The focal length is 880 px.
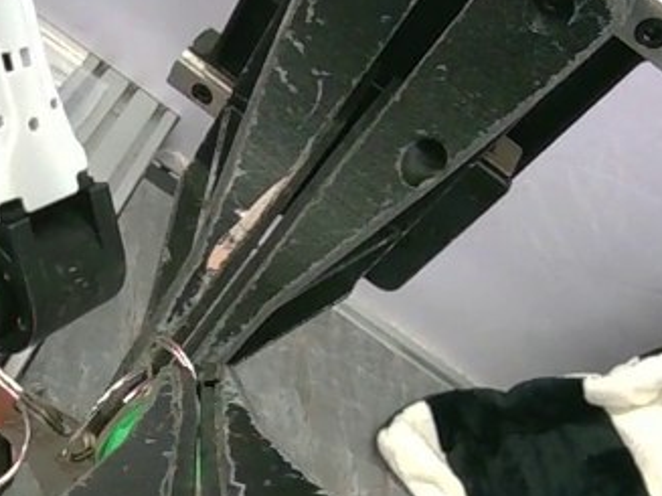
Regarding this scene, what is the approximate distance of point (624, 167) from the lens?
691 millimetres

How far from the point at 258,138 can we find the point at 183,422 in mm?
64

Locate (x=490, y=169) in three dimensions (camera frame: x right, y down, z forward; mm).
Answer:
(32, -16, 189)

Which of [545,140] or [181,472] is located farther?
[545,140]

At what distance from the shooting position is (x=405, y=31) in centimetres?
15.8

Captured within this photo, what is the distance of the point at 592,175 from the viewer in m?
0.701

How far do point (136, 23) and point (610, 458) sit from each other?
0.478m

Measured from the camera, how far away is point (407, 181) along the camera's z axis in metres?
0.162

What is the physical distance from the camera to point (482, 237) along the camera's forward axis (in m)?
0.754

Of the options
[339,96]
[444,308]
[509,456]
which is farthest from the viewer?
[444,308]

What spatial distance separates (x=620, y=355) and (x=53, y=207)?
565mm

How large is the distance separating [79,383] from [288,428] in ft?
0.516

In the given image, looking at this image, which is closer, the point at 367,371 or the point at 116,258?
the point at 116,258

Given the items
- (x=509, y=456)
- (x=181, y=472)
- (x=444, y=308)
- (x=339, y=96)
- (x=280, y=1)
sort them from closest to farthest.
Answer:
(x=181, y=472), (x=339, y=96), (x=280, y=1), (x=509, y=456), (x=444, y=308)

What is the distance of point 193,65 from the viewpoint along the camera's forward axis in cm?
21.6

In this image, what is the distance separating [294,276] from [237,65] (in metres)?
0.070

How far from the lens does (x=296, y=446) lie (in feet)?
1.997

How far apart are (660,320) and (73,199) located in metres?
0.543

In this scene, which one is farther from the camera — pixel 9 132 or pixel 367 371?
pixel 367 371

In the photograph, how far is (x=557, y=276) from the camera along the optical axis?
30.10 inches

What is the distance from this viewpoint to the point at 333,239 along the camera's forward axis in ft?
0.535

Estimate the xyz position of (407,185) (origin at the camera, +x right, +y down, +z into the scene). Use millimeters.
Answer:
(13, -11, 162)

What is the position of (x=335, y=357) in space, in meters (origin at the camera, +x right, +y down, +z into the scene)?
(0.001, 0.086, 0.687)
